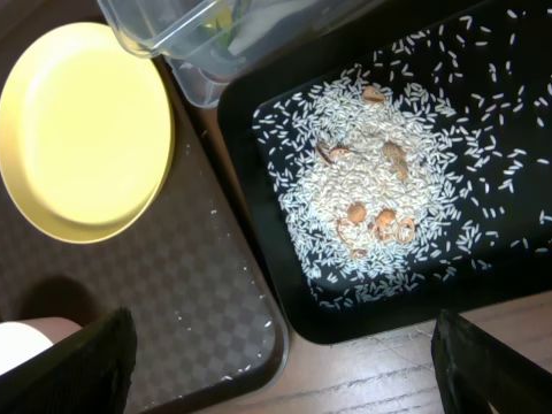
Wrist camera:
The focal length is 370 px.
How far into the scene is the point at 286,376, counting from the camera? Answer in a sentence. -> It's about 29.3 centimetres away.
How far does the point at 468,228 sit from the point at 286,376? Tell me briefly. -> 17.5 centimetres
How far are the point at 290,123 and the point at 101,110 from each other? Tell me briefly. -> Just about 17.3 centimetres.
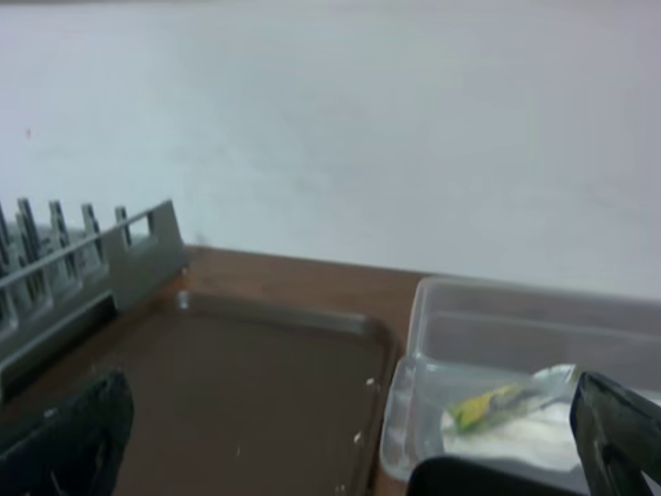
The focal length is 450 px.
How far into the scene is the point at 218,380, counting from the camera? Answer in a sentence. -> It's about 42.1 centimetres away.
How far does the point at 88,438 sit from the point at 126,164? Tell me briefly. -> 70.6 centimetres
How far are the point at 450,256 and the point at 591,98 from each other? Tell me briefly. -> Just about 25.7 centimetres.
